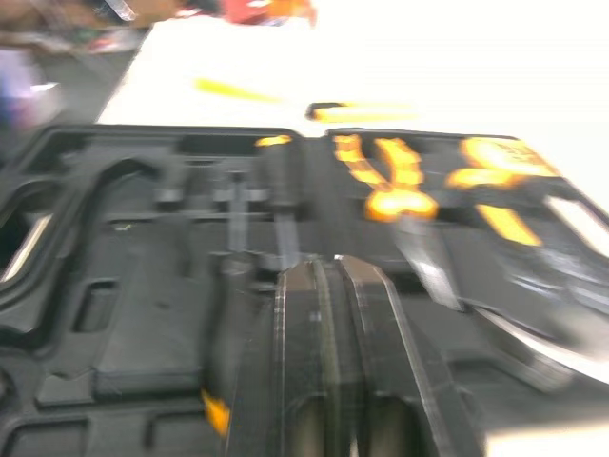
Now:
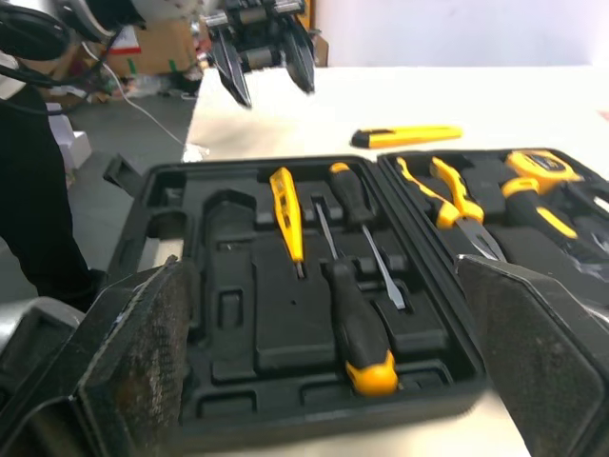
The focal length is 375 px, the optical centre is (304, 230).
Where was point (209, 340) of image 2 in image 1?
[54, 347]
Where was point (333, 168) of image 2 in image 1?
[261, 143]
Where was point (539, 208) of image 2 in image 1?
[492, 207]
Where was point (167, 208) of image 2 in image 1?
[46, 177]
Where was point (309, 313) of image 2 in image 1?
[183, 321]
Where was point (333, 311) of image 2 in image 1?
[212, 320]
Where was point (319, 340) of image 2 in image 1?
[181, 359]
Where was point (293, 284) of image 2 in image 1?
[174, 281]
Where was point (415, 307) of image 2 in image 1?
hidden
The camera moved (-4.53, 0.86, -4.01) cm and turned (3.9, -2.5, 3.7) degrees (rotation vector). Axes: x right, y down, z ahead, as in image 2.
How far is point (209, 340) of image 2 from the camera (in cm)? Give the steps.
Match in image 1: (54, 347)
Lens distortion: small
Corrected for the turn = (54, 347) rotated by (-3.9, 2.5, -3.7) degrees = (80, 388)
Parallax in x = 80 - 209 = -129 px
Pixels from centre = 80 - 304 = -224 px
Depth = (focal length * move right - pixels from centre * move ahead) / parallax = (375 * (-4.53) - (-224) * (-4.01)) / (-129) = (-1698.75 - 898.24) / (-129) = -2596.99 / (-129) = 20.1 cm
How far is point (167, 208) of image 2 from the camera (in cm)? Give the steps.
Match in image 1: (46, 177)
Lens distortion: small
Corrected for the turn = (46, 177) rotated by (-3.9, 2.5, -3.7) degrees = (69, 220)
Parallax in x = 69 - 167 = -98 px
Pixels from centre = 69 - 304 = -235 px
Depth = (focal length * move right - pixels from centre * move ahead) / parallax = (375 * (-4.53) - (-235) * (-4.01)) / (-98) = (-1698.75 - 942.35) / (-98) = -2641.1 / (-98) = 26.9 cm
